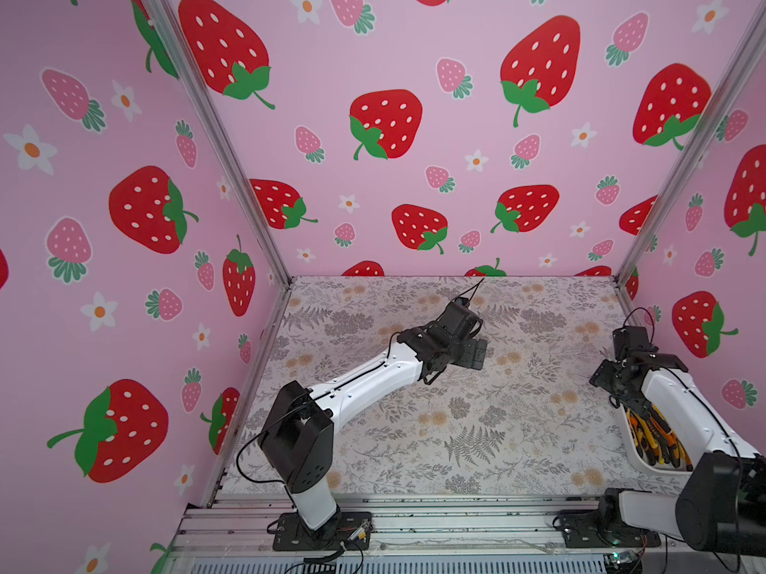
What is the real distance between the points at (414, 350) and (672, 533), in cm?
45.9
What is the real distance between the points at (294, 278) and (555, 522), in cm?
106.6
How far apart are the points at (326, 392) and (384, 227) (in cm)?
74.0
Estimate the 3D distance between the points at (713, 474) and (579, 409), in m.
0.53
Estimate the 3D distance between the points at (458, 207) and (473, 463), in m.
0.71
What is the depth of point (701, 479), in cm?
42.8
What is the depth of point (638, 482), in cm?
82.0
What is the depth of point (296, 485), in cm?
45.5
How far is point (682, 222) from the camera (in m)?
0.96
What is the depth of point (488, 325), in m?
1.11
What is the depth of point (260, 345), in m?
1.11
